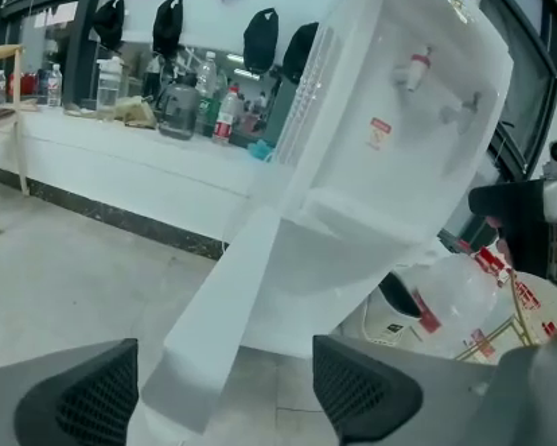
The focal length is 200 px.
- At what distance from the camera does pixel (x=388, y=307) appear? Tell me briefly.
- The depth of pixel (x=388, y=307) is 59.0 cm.
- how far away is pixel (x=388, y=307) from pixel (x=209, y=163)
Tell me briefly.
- The segment joining pixel (x=209, y=163) and pixel (x=388, y=307) has a length of 70.0 cm.
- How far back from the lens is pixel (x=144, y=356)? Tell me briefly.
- Pixel (x=144, y=356) lies at roughly 35.3 cm from the camera.
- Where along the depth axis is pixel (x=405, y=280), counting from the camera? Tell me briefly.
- The distance from the camera to pixel (x=405, y=280) is 79.2 cm.
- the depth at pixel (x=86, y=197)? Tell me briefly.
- The depth of pixel (x=86, y=197) is 57.5 cm.
